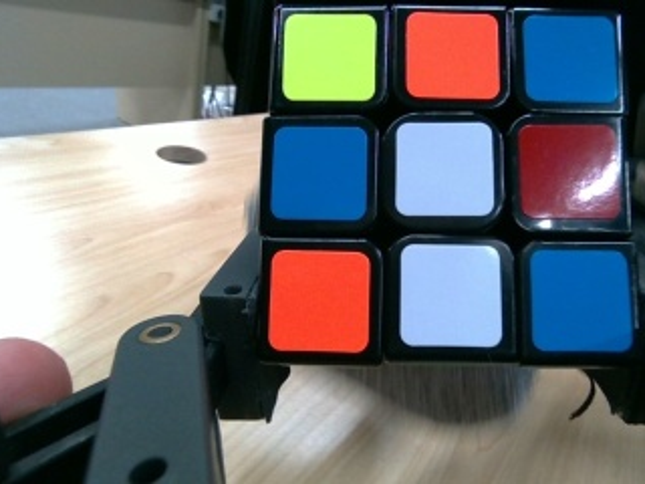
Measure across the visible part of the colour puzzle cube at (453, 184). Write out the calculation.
Actual size ≈ 6.3 cm
Edges: (261, 184), (625, 184)
Size in pixels = 625 - 261 = 364 px
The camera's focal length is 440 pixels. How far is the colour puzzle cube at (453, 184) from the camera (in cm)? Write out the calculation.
Distance from the camera = focal length · actual size / size in pixels = 440 · 6.3 / 364 = 7.6 cm
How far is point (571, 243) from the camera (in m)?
0.073
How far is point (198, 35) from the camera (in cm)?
173.3
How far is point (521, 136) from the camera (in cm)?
7.5
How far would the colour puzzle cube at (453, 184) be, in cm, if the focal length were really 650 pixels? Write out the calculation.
Distance from the camera = focal length · actual size / size in pixels = 650 · 6.3 / 364 = 11.2 cm
